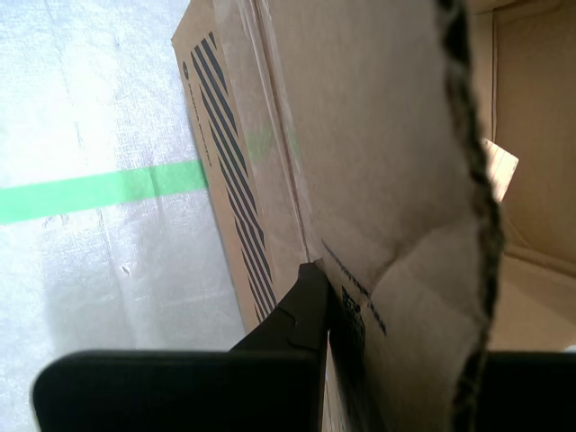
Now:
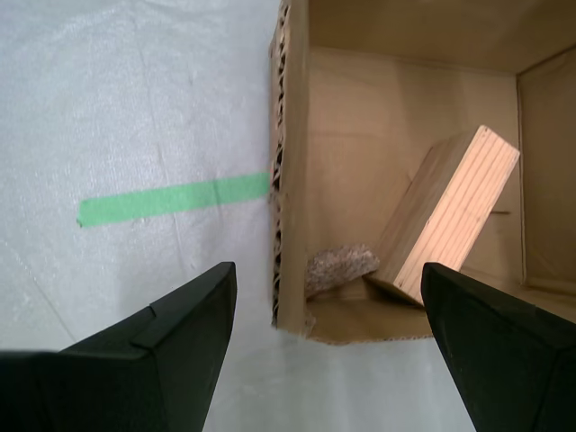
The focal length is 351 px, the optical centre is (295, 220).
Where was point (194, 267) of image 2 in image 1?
[129, 273]
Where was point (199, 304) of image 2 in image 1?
on the gripper
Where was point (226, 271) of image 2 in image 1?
on the gripper
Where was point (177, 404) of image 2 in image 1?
on the gripper
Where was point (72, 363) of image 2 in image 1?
on the gripper
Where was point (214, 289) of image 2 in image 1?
on the gripper
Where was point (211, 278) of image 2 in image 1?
on the gripper
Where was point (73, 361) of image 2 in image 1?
on the gripper
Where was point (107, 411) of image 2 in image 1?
on the gripper
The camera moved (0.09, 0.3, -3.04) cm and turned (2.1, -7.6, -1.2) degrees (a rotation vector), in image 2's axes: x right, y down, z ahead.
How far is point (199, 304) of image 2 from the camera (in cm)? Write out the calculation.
Match in image 1: it moves with the camera, so can't triangulate
Depth: about 7.2 cm
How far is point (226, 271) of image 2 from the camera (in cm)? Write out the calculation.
Match in image 1: it moves with the camera, so can't triangulate
Depth: about 9.2 cm
